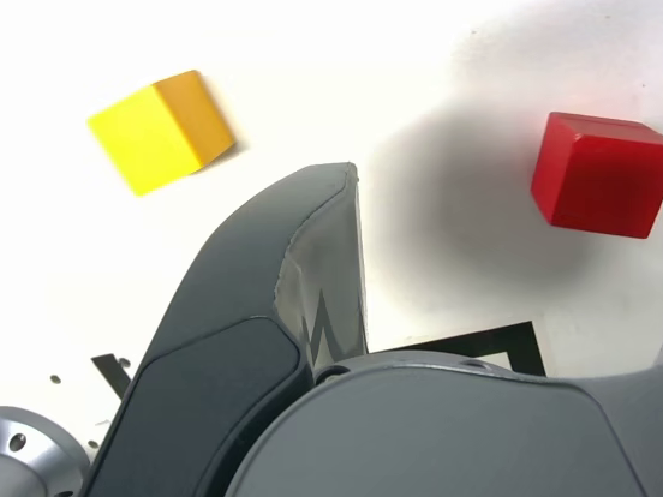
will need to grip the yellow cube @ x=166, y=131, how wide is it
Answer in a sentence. I'd say 5.4 cm.
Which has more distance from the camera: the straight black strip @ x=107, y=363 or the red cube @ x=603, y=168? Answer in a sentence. The straight black strip is further.
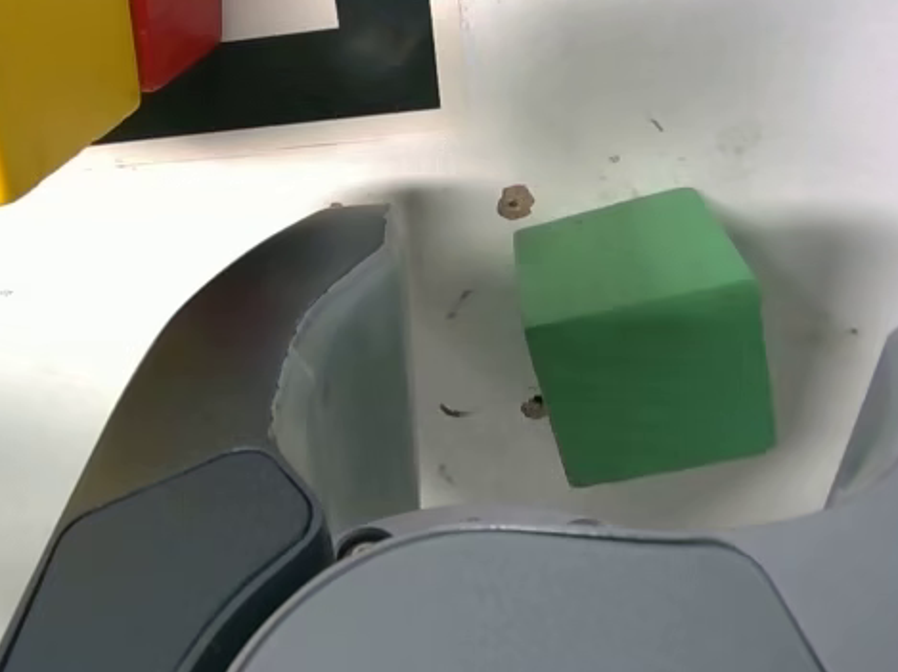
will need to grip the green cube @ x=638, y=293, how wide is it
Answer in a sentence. I'd say 3.9 cm.
